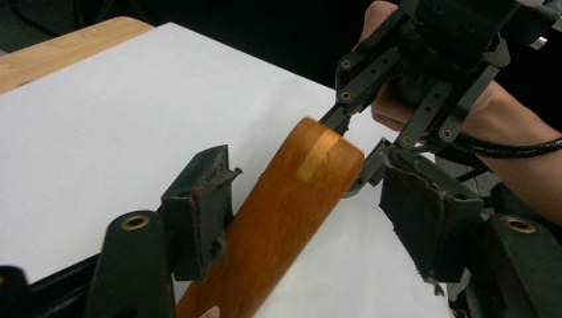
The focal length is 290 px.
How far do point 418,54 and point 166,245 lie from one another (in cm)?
17.4

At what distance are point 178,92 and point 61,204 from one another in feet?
0.65

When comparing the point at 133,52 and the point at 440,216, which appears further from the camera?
the point at 133,52

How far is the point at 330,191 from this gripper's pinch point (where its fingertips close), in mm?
15

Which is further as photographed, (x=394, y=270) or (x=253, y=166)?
(x=253, y=166)

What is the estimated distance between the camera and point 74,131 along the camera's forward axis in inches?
11.58

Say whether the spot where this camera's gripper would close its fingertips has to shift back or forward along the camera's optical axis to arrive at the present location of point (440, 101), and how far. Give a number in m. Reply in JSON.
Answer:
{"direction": "forward", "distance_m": 0.056}

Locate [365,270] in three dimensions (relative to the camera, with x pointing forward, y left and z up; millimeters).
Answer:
(271, -79, -105)

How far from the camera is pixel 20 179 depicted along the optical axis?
245 millimetres

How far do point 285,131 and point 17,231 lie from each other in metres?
0.28

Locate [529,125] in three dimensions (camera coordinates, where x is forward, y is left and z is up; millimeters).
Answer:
(264, -230, 32)

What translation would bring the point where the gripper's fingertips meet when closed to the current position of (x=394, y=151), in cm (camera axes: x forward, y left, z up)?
(-1.5, -2.8, 0.4)

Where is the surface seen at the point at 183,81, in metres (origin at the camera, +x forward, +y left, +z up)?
(0.403, 0.137, 0.109)

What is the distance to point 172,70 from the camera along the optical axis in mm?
415

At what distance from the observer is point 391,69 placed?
0.18m

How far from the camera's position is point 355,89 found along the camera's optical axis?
0.18 m

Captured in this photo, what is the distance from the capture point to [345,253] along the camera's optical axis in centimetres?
27.9

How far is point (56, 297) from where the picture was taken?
0.06 m

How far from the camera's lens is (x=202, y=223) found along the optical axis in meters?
0.08

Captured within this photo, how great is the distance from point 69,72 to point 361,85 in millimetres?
365

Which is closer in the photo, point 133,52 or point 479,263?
point 479,263

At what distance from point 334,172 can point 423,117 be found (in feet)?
0.28

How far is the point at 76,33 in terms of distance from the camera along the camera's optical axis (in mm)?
448

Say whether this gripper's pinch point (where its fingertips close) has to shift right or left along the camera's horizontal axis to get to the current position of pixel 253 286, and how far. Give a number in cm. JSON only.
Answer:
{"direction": "left", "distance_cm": 2.1}

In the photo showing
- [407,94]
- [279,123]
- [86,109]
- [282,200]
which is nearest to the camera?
[282,200]

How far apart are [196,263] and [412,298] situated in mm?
256

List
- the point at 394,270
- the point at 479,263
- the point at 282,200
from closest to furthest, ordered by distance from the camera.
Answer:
the point at 479,263 < the point at 282,200 < the point at 394,270
